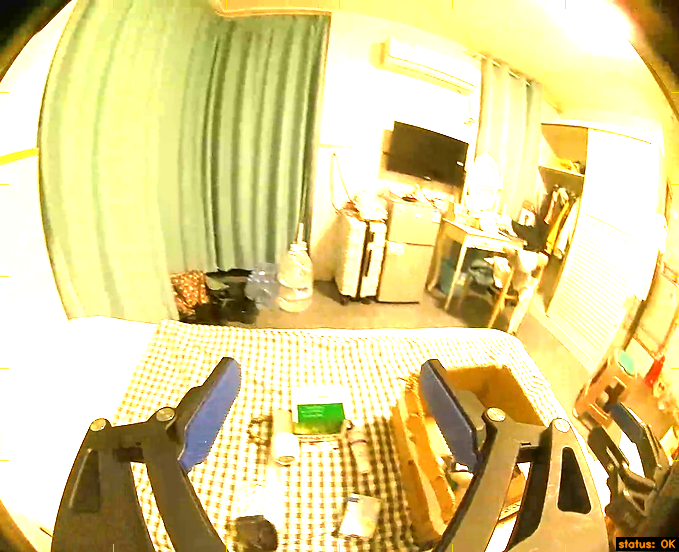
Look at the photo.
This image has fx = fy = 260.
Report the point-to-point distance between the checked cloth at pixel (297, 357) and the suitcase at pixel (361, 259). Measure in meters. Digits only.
1.311

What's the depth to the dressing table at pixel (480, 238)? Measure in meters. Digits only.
1.739

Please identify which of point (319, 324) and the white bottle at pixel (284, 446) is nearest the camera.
white bottle at pixel (284, 446)

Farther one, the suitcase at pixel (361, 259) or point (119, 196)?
suitcase at pixel (361, 259)

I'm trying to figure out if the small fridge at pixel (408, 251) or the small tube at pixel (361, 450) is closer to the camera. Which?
small tube

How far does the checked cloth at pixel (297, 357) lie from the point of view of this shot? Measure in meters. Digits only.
0.573

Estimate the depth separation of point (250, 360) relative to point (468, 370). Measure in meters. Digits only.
0.149

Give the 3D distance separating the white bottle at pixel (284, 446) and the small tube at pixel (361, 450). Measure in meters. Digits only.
0.134

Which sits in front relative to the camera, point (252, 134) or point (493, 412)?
point (493, 412)

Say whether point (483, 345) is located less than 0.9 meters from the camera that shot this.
Yes.

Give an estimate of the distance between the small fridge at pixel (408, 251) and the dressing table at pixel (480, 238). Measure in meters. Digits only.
0.607

